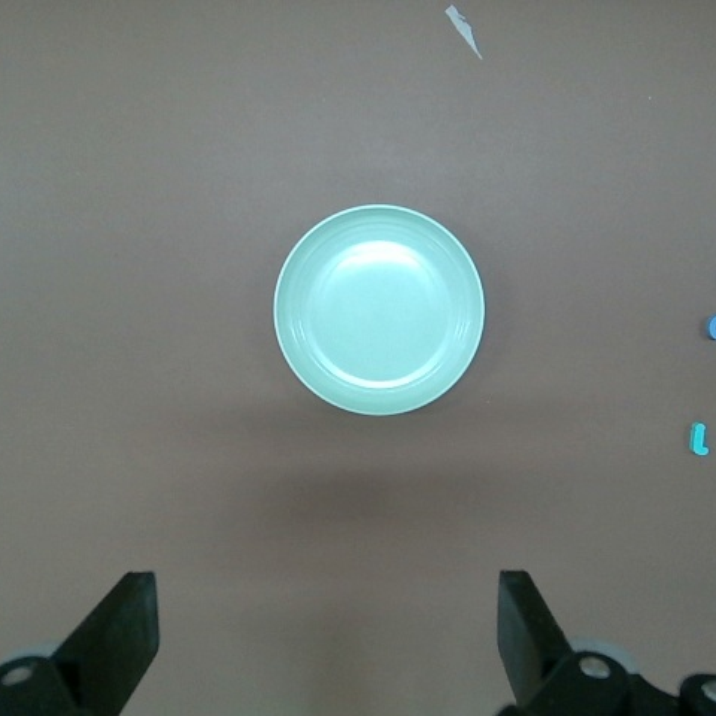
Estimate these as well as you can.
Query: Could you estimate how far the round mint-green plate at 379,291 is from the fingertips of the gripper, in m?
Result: 0.418 m from the fingertips.
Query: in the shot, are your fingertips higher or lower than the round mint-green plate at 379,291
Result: In the shot, the fingertips appear lower than the round mint-green plate at 379,291.
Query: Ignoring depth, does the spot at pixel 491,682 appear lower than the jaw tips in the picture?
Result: Yes.
